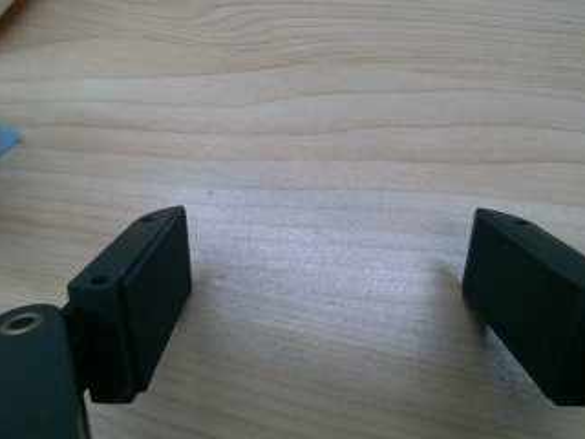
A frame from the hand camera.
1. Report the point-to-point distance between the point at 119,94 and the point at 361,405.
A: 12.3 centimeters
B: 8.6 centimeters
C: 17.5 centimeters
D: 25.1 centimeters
A
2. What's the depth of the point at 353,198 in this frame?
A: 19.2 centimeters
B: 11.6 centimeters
B
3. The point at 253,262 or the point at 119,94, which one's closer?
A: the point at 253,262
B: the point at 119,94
A
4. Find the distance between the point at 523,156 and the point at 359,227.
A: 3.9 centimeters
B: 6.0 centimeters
B
